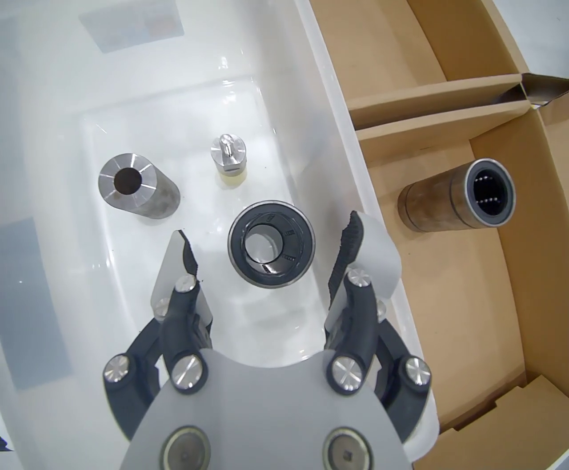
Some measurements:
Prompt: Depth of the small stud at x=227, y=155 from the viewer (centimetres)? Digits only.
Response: 15

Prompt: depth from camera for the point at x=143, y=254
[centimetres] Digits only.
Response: 18

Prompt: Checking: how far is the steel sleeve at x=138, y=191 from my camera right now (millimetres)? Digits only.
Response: 136

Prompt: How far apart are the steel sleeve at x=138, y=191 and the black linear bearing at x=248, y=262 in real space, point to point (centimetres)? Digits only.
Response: 9

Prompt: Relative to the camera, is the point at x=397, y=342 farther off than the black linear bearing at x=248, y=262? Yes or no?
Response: no

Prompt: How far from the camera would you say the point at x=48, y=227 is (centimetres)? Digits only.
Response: 17

